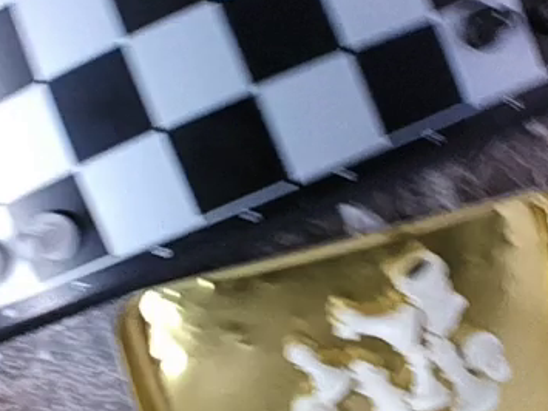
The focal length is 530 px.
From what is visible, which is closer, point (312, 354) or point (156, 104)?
point (156, 104)

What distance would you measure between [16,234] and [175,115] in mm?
70

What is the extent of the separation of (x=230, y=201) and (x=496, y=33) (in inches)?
4.10

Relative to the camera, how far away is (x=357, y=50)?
161 mm

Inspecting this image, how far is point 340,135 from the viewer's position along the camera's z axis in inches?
6.51

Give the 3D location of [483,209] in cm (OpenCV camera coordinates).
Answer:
(7.2, 0.2, 17.3)

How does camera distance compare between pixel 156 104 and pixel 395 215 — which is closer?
pixel 156 104

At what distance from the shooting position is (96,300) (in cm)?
17.3

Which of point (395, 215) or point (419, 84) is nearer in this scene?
point (419, 84)

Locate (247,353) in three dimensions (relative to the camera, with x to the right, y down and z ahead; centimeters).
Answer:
(-1.0, 5.5, 19.1)

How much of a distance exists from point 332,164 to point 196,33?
6.0 cm

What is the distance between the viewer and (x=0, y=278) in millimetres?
168

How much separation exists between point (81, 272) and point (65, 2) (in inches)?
3.57

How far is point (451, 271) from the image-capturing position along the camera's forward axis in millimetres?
188

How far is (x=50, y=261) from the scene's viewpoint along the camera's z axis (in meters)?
0.17

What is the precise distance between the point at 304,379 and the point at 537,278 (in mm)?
98

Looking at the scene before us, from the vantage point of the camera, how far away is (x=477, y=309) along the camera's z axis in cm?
19.0

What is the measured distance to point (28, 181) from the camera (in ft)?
0.54

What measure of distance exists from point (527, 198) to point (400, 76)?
0.07 meters

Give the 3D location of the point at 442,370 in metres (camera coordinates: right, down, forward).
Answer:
(0.063, 0.062, 0.186)

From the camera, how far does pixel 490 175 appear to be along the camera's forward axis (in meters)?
0.18
